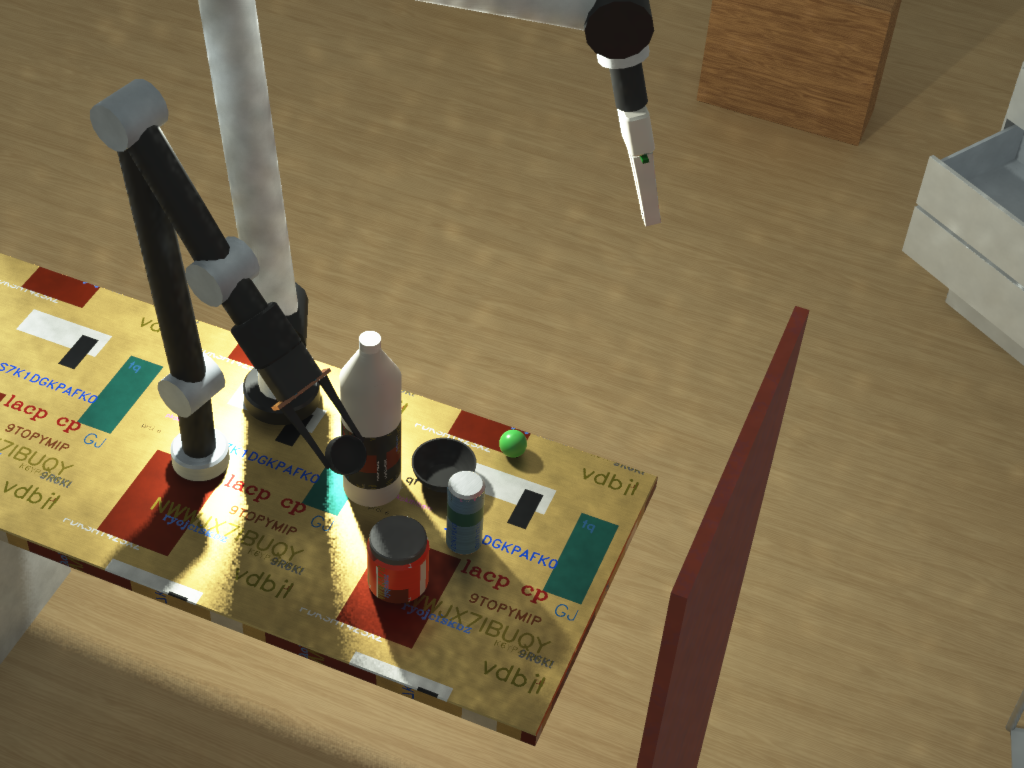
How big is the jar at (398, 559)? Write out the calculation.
True size ≈ 12.4 cm
Opposite edges: (398, 515), (398, 602)
Apparent size = 602 - 515 = 87 px
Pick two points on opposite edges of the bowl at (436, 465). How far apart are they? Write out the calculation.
True size ≈ 9.0 cm
Opposite edges: (418, 479), (465, 444)
Apparent size = √((465 - 418)² + (479 - 444)²) = 59 px
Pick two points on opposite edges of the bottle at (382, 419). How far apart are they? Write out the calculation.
True size ≈ 7.3 cm
Opposite edges: (351, 419), (401, 419)
Apparent size = 401 - 351 = 50 px
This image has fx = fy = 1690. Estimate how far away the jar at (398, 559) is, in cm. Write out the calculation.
Distance = focal length · true size / apparent size = 1690 · 12.4 / 87 = 240.9 cm
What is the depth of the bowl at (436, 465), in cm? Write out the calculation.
Distance = focal length · true size / apparent size = 1690 · 9.0 / 59 = 257.8 cm
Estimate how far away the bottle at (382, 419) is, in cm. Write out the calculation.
Distance = focal length · true size / apparent size = 1690 · 7.3 / 50 = 246.7 cm
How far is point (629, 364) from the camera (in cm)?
402.6
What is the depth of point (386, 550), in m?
2.333
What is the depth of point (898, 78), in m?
4.883
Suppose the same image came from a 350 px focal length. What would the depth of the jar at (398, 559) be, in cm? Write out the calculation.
Distance = focal length · true size / apparent size = 350 · 12.4 / 87 = 49.9 cm
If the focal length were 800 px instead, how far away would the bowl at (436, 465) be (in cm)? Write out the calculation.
Distance = focal length · true size / apparent size = 800 · 9.0 / 59 = 122.0 cm
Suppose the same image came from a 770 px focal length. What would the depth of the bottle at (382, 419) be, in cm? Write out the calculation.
Distance = focal length · true size / apparent size = 770 · 7.3 / 50 = 112.4 cm
